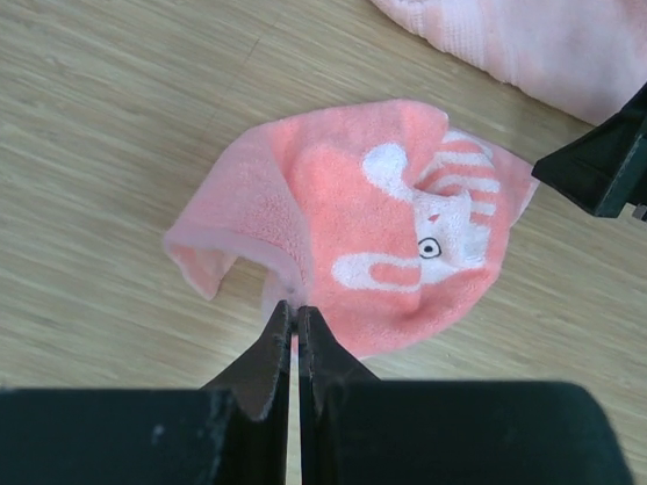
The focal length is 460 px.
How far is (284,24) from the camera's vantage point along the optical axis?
354 millimetres

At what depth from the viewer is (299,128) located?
334 mm

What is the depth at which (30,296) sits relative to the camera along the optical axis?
0.313m

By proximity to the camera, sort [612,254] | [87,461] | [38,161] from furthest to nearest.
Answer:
[612,254] > [38,161] > [87,461]

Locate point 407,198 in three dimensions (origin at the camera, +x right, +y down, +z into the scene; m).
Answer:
(0.060, -0.031, 0.335)

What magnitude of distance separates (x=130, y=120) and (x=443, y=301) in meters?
0.268

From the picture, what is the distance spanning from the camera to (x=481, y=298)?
38.0 centimetres

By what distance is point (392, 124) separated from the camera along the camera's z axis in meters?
0.337

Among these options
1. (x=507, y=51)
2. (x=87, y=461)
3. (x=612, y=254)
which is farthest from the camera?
(x=612, y=254)

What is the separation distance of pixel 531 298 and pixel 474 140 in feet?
0.467

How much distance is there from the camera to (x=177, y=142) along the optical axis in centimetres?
33.6

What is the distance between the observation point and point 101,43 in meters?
0.327

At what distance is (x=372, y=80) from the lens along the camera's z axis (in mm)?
367

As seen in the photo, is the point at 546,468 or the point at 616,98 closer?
the point at 546,468

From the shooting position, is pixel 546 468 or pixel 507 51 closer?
pixel 546 468

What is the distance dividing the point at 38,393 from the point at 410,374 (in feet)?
1.178

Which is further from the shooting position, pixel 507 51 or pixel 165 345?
pixel 507 51

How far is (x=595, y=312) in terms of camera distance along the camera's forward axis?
0.401m

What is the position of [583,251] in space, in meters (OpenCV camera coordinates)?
(0.226, 0.008, 0.400)

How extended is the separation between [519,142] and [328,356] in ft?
1.155

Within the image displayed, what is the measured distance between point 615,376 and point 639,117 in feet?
0.797

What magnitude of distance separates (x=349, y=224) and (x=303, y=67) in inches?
5.09

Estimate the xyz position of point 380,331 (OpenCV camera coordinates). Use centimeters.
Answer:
(4.2, 6.6, 33.6)
